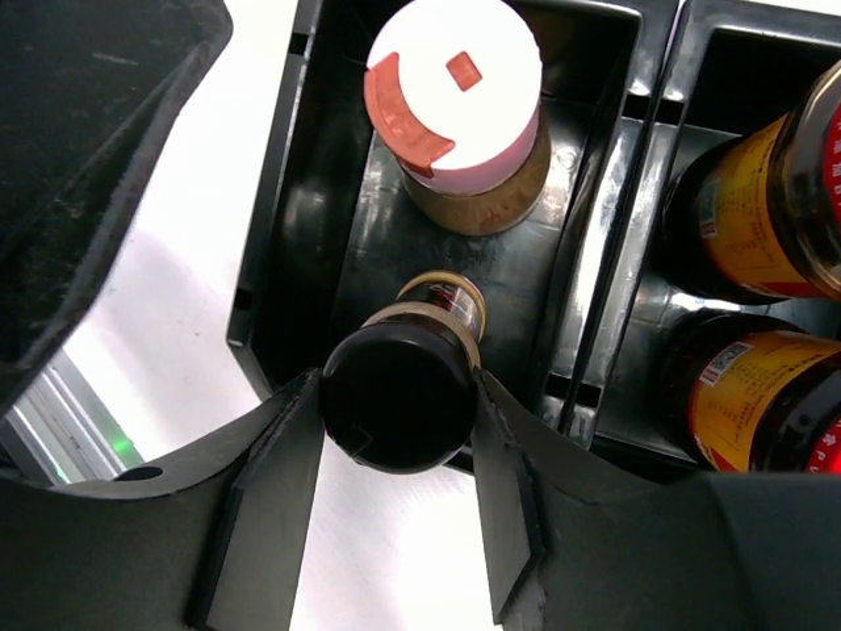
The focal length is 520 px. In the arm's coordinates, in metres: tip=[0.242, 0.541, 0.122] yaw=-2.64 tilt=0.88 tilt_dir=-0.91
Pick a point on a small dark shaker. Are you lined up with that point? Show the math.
Small dark shaker: pixel (398, 398)
Where the gripper would land, going straight down: (399, 380)
Offset right in the image ≈ 0.005 m
Offset up in the image ≈ -0.002 m
Image right, in the arm's axes = (cos(yaw), sin(yaw)) = (cos(-2.64), sin(-2.64)) = (-0.877, -0.481)
Image up, in the arm's axes = (-sin(yaw), cos(yaw)) = (0.481, -0.877)
Move = offset right * image right + offset up * image up = 0.005 * (-0.877, -0.481) + (-0.002) * (0.481, -0.877) = (-0.005, -0.001) m
New position = tip + move = (0.242, 0.541) + (-0.005, -0.001) = (0.237, 0.540) m
Length of the move = sqrt((-0.005)^2 + (-0.001)^2) = 0.005 m
Lined up (within 0.02 m)? 0.005 < 0.02, so yes
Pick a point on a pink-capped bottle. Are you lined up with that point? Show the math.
Pink-capped bottle: pixel (454, 93)
Where the gripper would land, going straight down: (399, 380)
Offset right in the image ≈ 0.016 m
Offset up in the image ≈ 0.077 m
Image right, in the arm's axes = (cos(yaw), sin(yaw)) = (cos(-2.64), sin(-2.64)) = (-0.877, -0.481)
Image up, in the arm's axes = (-sin(yaw), cos(yaw)) = (0.481, -0.877)
Move = offset right * image right + offset up * image up = 0.016 * (-0.877, -0.481) + 0.077 * (0.481, -0.877) = (0.023, -0.075) m
New position = tip + move = (0.242, 0.541) + (0.023, -0.075) = (0.265, 0.466) m
Length of the move = sqrt(0.023^2 + (-0.075)^2) = 0.078 m
Lined up (within 0.02 m)? 0.078 >= 0.02, so no
